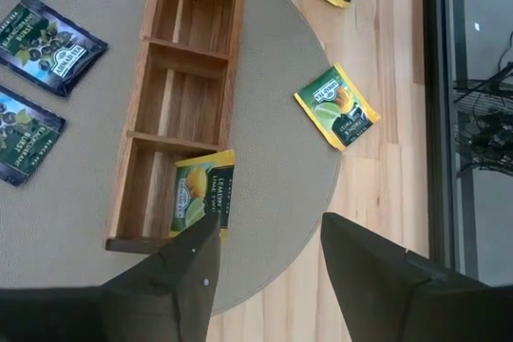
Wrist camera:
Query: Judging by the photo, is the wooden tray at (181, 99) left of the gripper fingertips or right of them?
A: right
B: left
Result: B
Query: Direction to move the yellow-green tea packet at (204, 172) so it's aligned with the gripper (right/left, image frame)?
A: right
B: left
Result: A
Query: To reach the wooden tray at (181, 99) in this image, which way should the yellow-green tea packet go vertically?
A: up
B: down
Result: A
